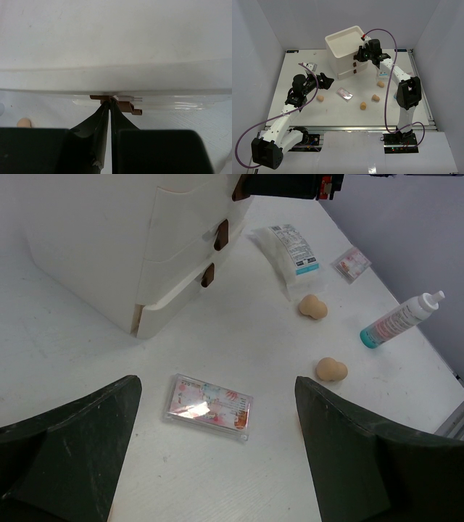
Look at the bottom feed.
The real width of the white-and-blue bottle near 402,319 is roughly four centimetres.
When the small pink packet near 351,263 and the bottom drawer near 174,297 are compared by distance to the camera, the closer is the bottom drawer.
Depth-wise, of the case near 216,384 and the white-and-blue bottle near 402,319, the nearer is the case.
